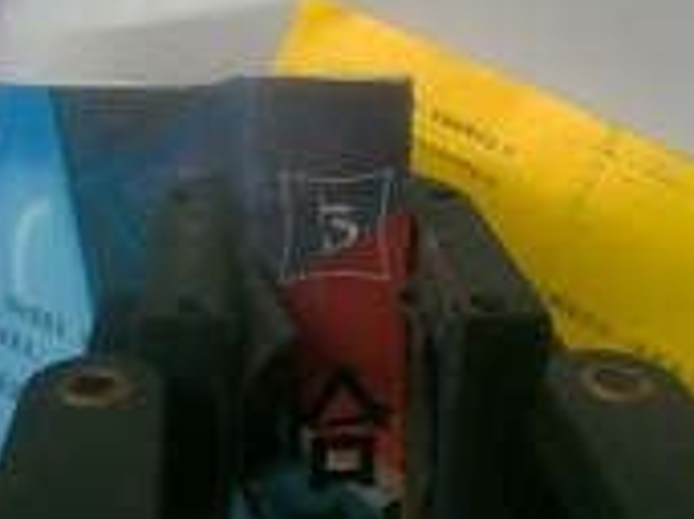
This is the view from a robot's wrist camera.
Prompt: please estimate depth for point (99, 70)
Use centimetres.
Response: 23.8 cm from the camera.

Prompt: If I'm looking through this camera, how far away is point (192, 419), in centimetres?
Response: 7.8 cm or so.

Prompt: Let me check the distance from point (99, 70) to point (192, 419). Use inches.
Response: I'd say 7.2 in.

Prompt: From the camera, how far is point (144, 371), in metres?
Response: About 0.074 m from the camera.

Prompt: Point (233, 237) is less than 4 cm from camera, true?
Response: no

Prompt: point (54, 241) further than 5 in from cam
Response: yes

